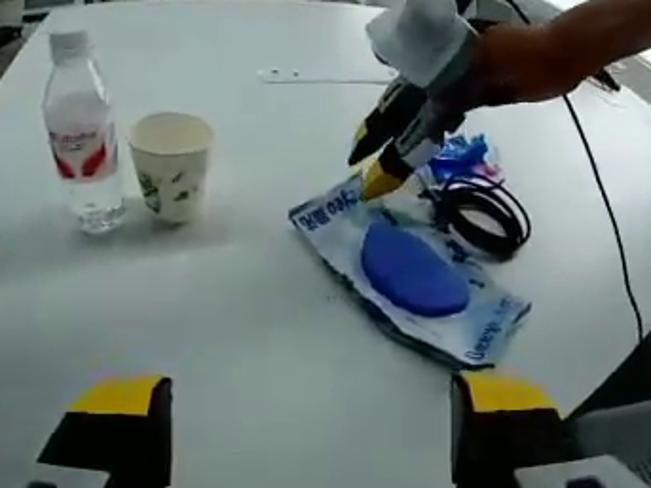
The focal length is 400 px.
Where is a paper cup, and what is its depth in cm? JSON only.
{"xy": [183, 139], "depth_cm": 32.2}
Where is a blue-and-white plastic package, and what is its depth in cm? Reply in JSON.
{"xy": [465, 338], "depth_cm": 28.7}
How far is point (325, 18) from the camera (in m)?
0.960
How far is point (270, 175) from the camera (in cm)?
42.0
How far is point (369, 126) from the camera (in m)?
0.385
